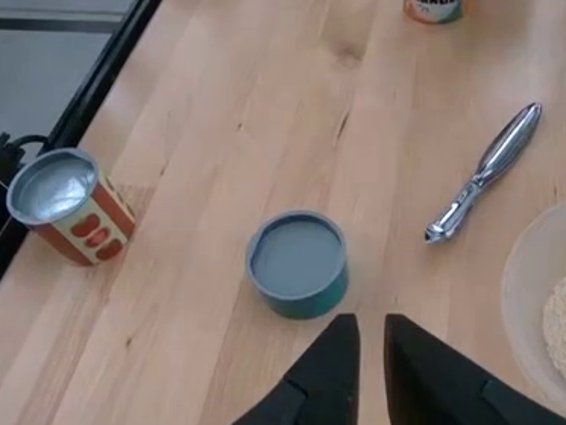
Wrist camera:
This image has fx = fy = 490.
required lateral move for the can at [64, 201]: Left.
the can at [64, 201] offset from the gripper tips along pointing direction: 227 mm.
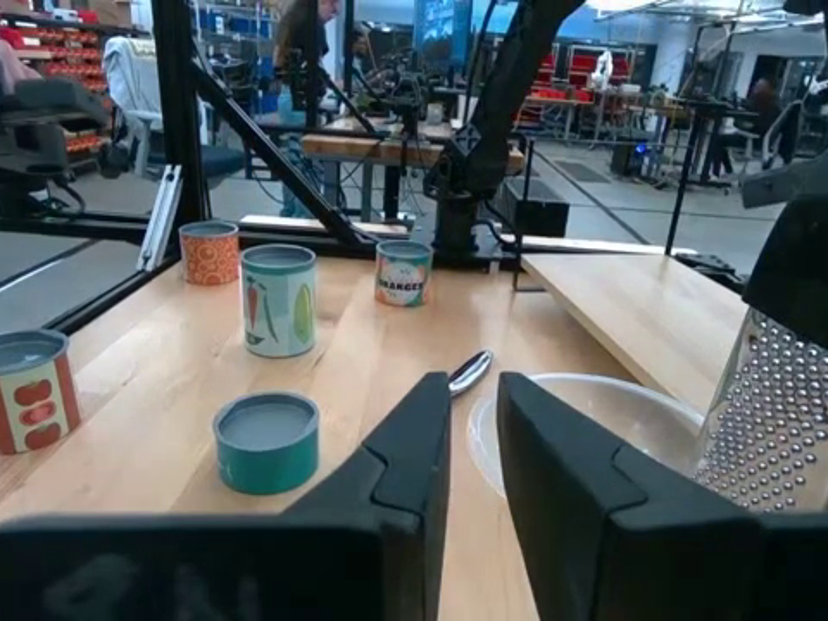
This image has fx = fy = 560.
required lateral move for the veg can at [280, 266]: Left.
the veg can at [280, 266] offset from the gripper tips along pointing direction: 352 mm.
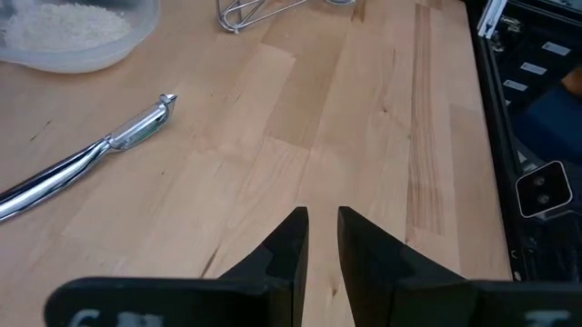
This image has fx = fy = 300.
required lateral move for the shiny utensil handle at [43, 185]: Left.
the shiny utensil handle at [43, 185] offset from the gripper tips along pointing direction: 86 mm.
